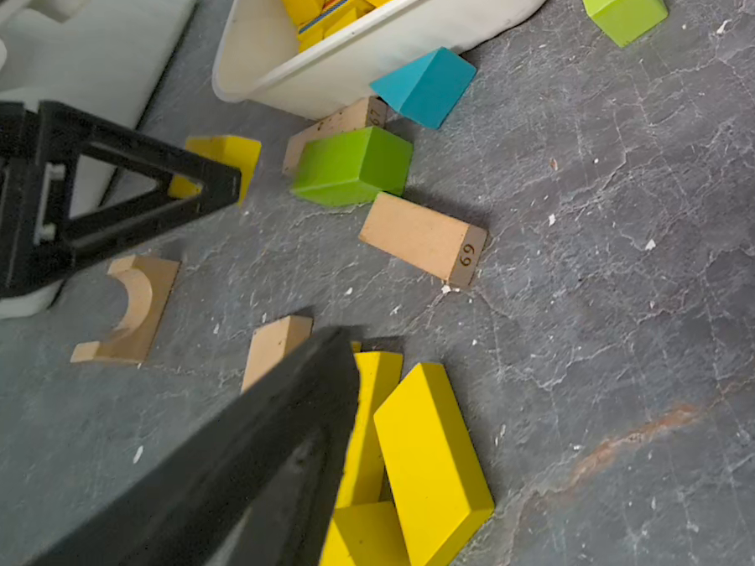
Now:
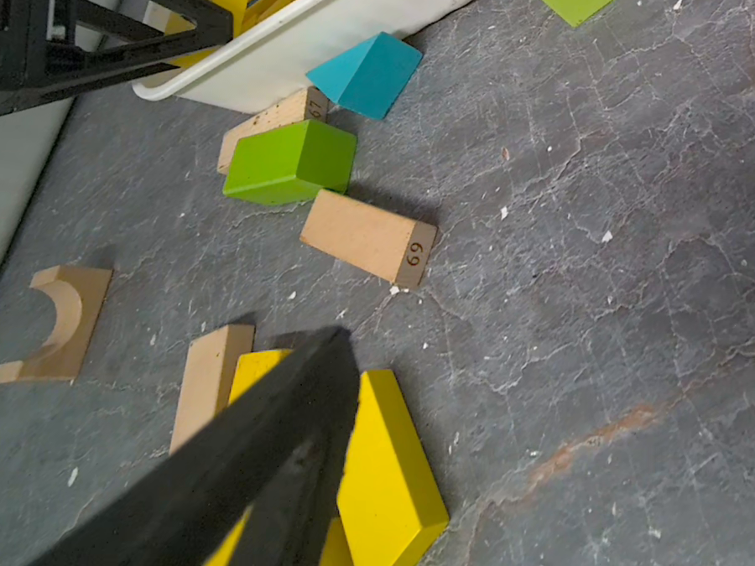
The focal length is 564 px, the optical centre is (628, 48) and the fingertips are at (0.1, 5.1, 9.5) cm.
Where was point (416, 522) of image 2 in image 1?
[465, 506]
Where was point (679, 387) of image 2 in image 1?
[718, 389]
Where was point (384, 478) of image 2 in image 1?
[435, 464]
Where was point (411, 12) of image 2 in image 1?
[470, 29]
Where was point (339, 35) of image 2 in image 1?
[403, 48]
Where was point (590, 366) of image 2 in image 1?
[632, 366]
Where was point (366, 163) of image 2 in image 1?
[421, 169]
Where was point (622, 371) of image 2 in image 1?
[663, 372]
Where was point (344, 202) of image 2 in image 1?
[401, 204]
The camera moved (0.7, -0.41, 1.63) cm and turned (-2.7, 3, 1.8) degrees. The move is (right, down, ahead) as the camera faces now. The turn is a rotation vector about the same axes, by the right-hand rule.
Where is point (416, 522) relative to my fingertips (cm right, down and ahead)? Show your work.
Same point in image 1: (465, 506)
Lens distortion: small
Corrected for the turn = (465, 506) rotated by (2.7, -3, -1.8) degrees = (453, 475)
Shift in y = 475 − 522 = -47 px
Pixels from centre = 475 − 48 = 427 px
Depth = (focal length × move down − pixels from centre × move ahead) ÷ shift = (564 × (-0.41) − 427 × 1.63) ÷ (-47) = (-231.24 − 696.01) ÷ (-47) = -927.25 ÷ (-47) = 19.7 cm
Right of the camera ≈ -7.4 cm
Down from the camera ≈ 15.5 cm
From the fingertips = (right, down, depth) − fingertips = (-7.4, 15.5, 19.7) − (0.1, 5.1, 9.5) = (-7.5, 10.4, 10.2) cm
Would closing now pinch that exact spot? no
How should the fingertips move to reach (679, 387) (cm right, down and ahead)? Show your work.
Same point in image 1: (718, 389)
Lens distortion: small
Corrected for the turn = (718, 389) rotated by (2.7, -3, -1.8) degrees = (696, 349)
Shift in y = 349 − 387 = -38 px
Pixels from centre = 349 − 48 = 301 px
Depth = (focal length × move down − pixels from centre × move ahead) ÷ shift = (564 × (-0.41) − 301 × 1.63) ÷ (-38) = (-231.24 − 490.63) ÷ (-38) = -721.87 ÷ (-38) = 19.0 cm
Right of the camera ≈ 1.7 cm
Down from the camera ≈ 10.7 cm
From the fingertips = (right, down, depth) − fingertips = (1.7, 10.7, 19.0) − (0.1, 5.1, 9.5) = (1.6, 5.6, 9.5) cm
Would closing now pinch that exact spot? no
